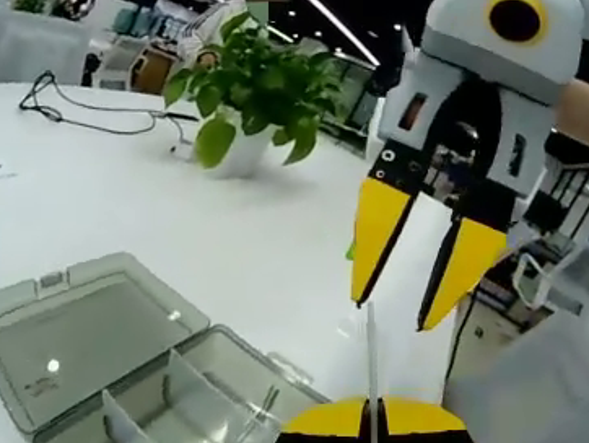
Operator: In this image, which is closer: the point at (362, 246) or the point at (290, 401)?
Robot: The point at (362, 246).
Operator: How far away from the viewer does the point at (170, 318) sit?
Robot: 24.4 cm.
Operator: Camera-to-point at (187, 396) range?
Robot: 21.1 cm.
Operator: Could you estimate how far the point at (414, 171) is from the camera?
Robot: 13.4 cm.
